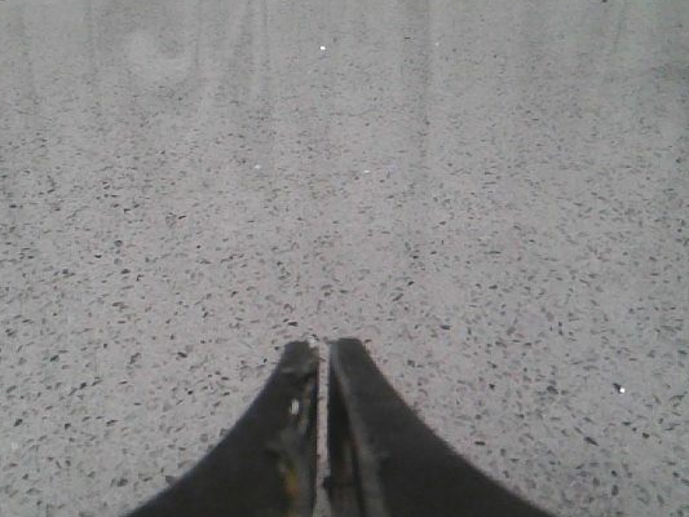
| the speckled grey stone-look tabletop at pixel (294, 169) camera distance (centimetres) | 28 |
